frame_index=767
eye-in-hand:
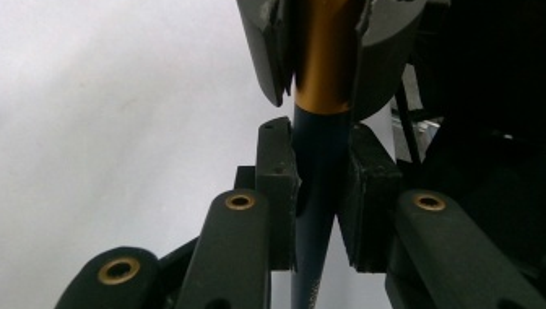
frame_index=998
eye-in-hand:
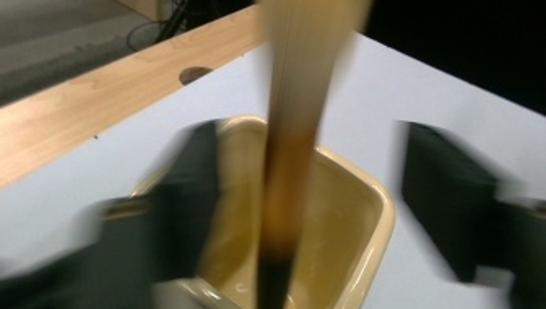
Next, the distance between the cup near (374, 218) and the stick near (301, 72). 3 in
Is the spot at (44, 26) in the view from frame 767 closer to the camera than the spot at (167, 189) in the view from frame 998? no
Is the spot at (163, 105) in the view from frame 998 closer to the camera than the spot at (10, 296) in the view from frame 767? no
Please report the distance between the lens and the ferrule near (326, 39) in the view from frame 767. 3 in
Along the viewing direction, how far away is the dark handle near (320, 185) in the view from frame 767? 4 in
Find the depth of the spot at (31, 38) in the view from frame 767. 10 in
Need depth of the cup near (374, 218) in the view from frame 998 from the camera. 6 in
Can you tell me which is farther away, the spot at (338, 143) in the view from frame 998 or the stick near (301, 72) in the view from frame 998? the spot at (338, 143) in the view from frame 998
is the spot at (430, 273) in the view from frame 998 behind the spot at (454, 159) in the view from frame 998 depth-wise yes
